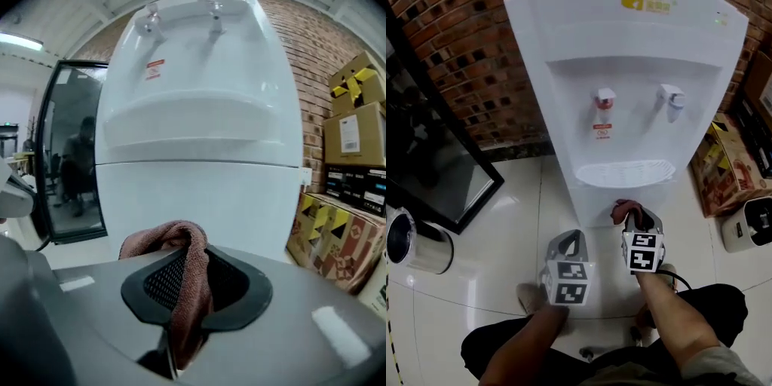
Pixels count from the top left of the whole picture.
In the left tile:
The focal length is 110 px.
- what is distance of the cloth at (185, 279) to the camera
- 7.5 cm.
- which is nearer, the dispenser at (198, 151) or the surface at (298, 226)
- The dispenser at (198, 151).
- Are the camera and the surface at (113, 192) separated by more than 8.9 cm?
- Yes.
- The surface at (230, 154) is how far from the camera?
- 10.6 cm.
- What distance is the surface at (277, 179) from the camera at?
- 10.1 cm.
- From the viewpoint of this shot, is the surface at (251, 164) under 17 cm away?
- Yes.
